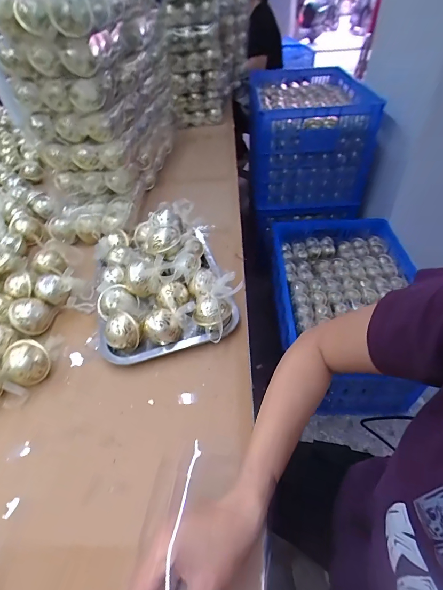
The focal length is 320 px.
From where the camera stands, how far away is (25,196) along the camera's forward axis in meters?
0.785

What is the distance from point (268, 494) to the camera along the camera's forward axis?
0.309m

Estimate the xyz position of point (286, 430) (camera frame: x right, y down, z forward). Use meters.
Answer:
(0.069, 0.144, 0.340)

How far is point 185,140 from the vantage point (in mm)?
1124

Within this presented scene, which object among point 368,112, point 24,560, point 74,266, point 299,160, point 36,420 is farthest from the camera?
point 299,160

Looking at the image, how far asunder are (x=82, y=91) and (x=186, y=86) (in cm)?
64.9

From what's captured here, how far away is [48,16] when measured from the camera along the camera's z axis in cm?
49.8

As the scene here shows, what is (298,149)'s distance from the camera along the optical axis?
1.339 meters

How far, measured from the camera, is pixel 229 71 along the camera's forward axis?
1.387m

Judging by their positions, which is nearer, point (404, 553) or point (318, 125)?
point (404, 553)

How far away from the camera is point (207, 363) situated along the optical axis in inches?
17.93

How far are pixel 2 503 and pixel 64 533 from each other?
0.282 ft

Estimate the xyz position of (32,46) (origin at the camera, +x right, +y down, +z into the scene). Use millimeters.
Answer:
(-314, -413, 533)

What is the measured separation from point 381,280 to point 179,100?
98.1cm

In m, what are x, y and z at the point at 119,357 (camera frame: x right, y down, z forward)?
(-0.147, 0.089, 0.462)

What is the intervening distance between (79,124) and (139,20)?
1.020 feet

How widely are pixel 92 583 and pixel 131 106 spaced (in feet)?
2.637

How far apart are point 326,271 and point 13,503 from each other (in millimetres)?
1157

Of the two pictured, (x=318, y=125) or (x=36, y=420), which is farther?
(x=318, y=125)

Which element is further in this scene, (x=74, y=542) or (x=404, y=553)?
(x=74, y=542)

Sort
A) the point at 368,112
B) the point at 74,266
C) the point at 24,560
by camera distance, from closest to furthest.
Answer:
1. the point at 24,560
2. the point at 74,266
3. the point at 368,112

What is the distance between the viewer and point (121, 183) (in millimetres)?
732

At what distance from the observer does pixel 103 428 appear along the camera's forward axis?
1.307ft
